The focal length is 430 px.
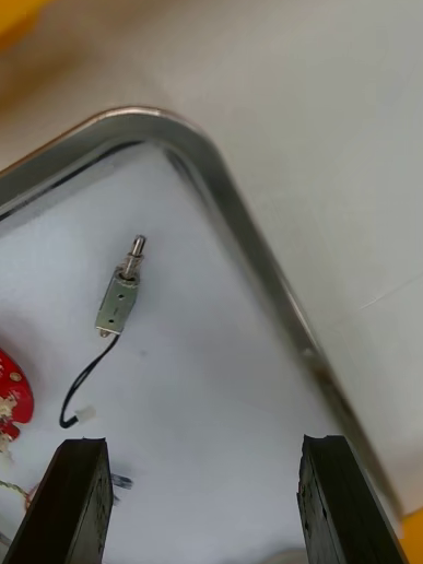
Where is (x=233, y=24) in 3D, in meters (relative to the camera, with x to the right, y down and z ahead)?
(0.010, -0.115, 0.182)

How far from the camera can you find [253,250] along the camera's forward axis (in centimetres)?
20.6

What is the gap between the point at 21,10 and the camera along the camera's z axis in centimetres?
11.2

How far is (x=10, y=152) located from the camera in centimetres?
19.3

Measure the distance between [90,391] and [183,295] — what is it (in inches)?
3.27

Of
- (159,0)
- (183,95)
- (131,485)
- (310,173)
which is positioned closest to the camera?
(159,0)

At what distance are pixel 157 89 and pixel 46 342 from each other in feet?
0.48

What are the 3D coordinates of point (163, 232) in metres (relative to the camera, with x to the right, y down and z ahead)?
(-0.025, -0.026, 0.220)

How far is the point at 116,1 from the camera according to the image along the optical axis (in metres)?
0.17

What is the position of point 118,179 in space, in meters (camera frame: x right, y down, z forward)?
(-0.045, -0.049, 0.204)

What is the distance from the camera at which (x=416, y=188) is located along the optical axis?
0.24 meters

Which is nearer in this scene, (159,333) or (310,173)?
(310,173)

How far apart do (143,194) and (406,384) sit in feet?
0.74

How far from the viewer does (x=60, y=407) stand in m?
0.26

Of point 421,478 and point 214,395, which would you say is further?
point 421,478

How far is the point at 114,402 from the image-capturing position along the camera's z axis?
266 mm

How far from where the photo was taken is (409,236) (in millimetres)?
250

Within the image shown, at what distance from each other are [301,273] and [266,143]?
0.259 feet

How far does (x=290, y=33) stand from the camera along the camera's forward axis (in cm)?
18.8

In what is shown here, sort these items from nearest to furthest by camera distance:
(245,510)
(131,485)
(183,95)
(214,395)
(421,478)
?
1. (183,95)
2. (214,395)
3. (131,485)
4. (245,510)
5. (421,478)

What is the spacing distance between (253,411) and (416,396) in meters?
0.12

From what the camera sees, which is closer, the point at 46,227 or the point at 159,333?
the point at 46,227

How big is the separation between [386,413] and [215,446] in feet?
0.41
